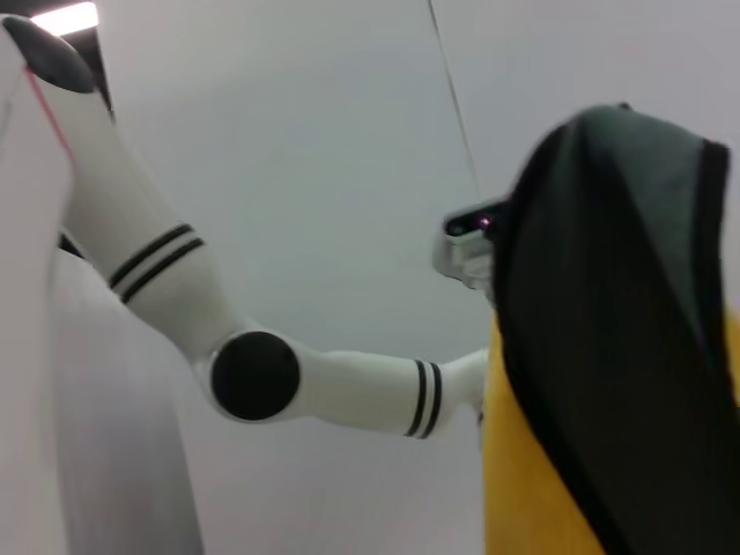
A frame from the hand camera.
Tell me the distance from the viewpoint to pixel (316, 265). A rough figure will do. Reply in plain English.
Depth: 799 millimeters.
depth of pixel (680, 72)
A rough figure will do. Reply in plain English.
Around 808 millimeters.
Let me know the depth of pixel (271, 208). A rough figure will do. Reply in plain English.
About 813 millimeters.
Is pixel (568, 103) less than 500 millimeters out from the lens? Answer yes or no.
no
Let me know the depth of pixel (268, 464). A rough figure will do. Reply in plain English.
It's about 773 millimeters away.
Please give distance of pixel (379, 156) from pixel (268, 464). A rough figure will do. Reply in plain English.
About 369 millimeters.
